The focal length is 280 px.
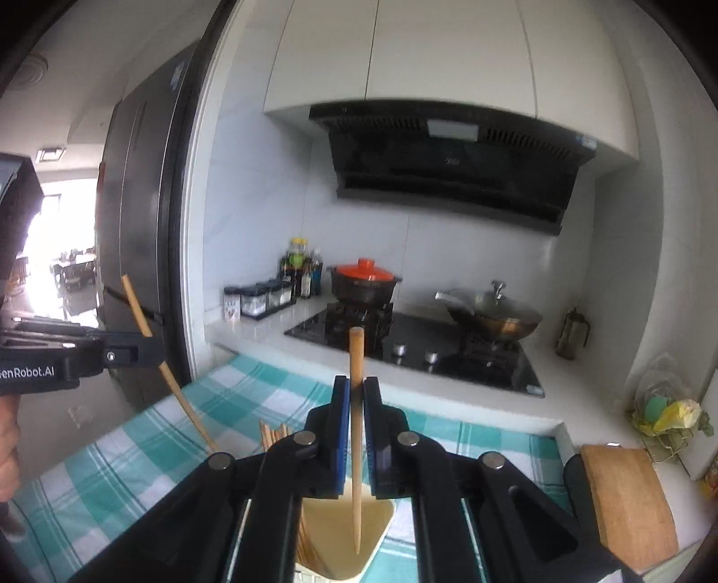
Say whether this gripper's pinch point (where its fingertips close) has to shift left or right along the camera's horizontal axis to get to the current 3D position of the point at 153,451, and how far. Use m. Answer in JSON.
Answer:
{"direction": "left", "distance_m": 0.371}

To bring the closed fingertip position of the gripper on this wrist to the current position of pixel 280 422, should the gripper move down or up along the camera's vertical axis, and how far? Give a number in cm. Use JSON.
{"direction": "down", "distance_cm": 19.4}

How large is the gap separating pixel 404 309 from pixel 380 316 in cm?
28.7

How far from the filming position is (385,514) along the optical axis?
0.240 m

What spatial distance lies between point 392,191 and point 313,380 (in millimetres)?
735

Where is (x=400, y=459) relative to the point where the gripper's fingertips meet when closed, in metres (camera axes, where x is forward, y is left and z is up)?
(-0.055, -0.013, -0.009)

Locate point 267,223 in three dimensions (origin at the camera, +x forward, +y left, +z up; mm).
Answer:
(983, 333, 332)

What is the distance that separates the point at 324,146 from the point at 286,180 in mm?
270

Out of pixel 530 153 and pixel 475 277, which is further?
pixel 475 277

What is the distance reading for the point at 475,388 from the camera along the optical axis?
2.006 feet

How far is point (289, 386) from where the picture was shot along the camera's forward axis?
0.638 meters

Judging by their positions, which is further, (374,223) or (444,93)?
(374,223)

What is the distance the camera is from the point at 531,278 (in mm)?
931

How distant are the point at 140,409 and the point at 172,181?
4.325 feet

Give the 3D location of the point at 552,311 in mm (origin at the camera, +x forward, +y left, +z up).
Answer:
(919, -812, -3)

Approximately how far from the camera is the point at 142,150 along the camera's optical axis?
0.680 m

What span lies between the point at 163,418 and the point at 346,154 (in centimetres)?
99.3

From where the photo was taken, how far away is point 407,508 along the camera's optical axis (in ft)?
1.146

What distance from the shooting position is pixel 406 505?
355mm

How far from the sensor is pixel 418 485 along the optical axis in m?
0.060

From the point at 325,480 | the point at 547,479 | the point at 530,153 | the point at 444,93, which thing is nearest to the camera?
the point at 325,480

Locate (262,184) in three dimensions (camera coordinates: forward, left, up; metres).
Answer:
(0.890, 0.334, 0.457)

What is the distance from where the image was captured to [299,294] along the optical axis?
115.3cm

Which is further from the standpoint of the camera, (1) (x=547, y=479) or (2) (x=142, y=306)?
(2) (x=142, y=306)

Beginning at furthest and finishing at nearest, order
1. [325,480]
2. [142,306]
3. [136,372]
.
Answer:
[136,372] → [142,306] → [325,480]

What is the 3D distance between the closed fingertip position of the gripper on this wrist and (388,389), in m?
0.504

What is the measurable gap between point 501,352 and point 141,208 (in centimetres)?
131.3
